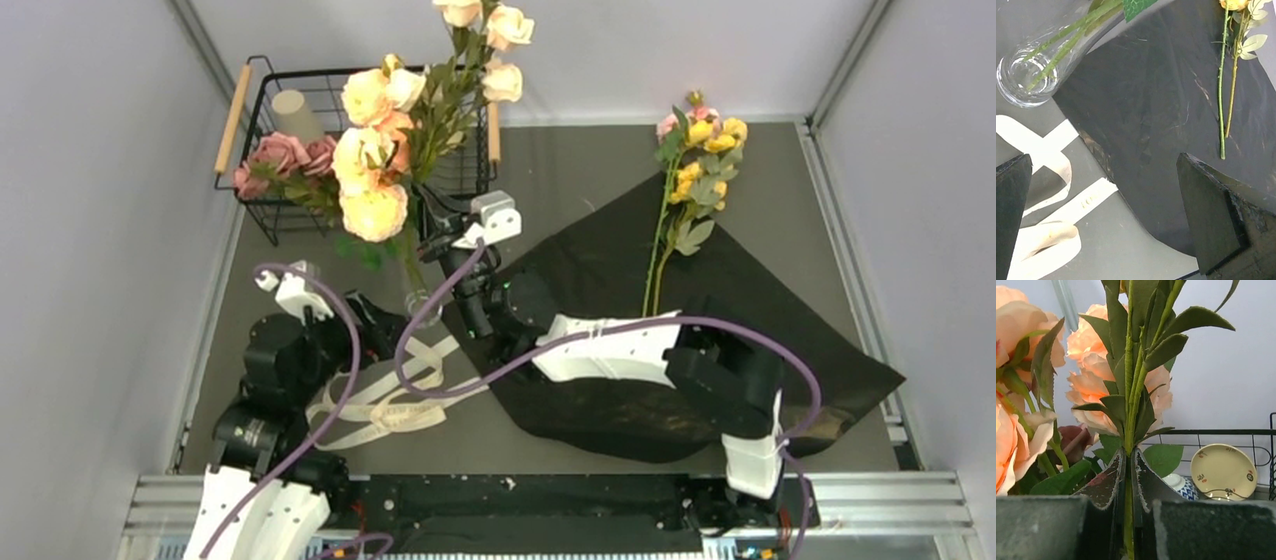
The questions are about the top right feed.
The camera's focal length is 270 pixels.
Measured against the claw, the cream ribbon seen at (1036, 235) lies left.
The fingertips would draw level with the cream ribbon seen at (1036, 235) after a forward move of 1 cm.
